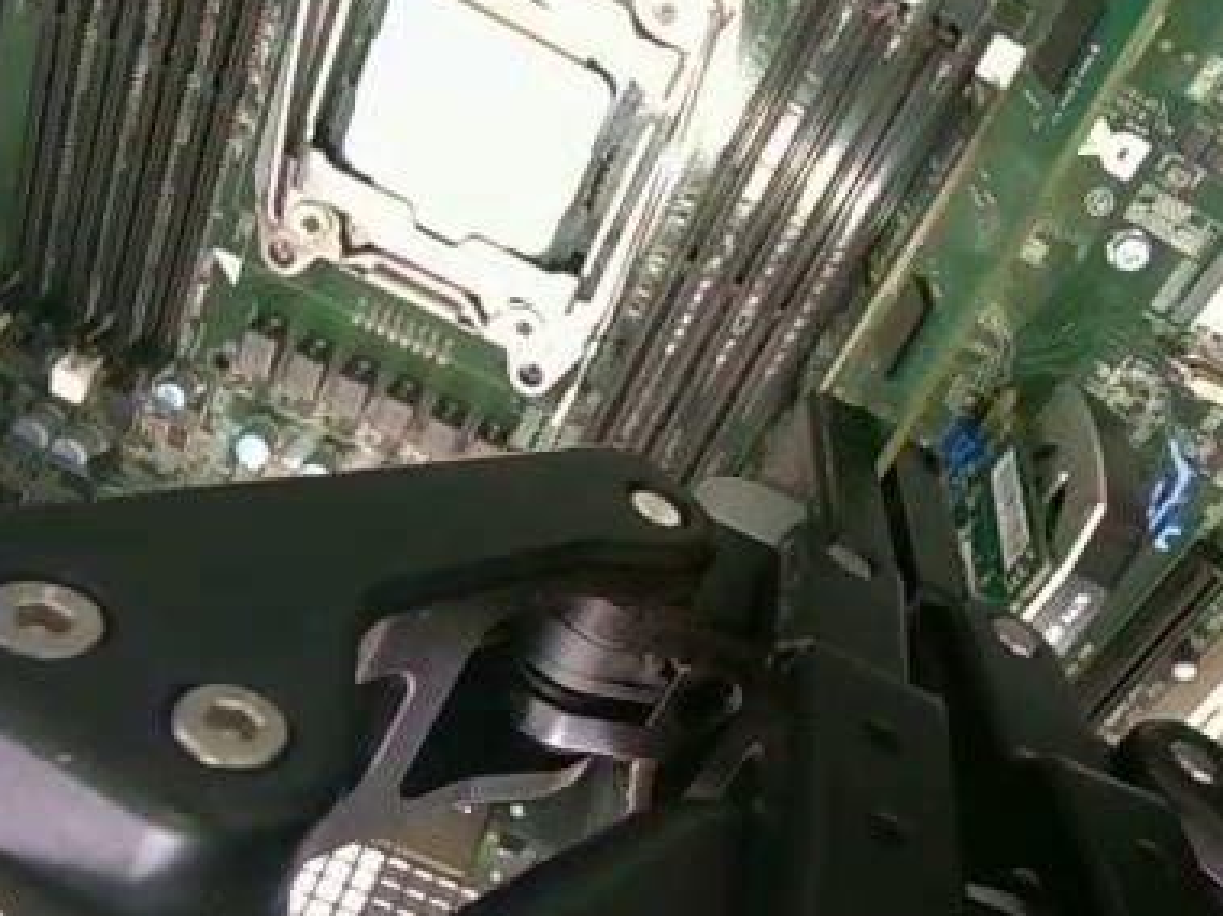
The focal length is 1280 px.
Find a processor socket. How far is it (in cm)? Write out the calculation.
Position in the image: (485, 120)
Edge pixels: (286, 52), (680, 176)
Apparent span = sqrt((680 - 286)**2 + (176 - 52)**2) = 413 px
Actual span ~ 7.6 cm
Depth = focal length * actual span / apparent span = 1280 * 7.6 / 413 = 23.6 cm
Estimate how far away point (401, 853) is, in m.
0.31
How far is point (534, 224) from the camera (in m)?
0.25
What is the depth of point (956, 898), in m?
0.08
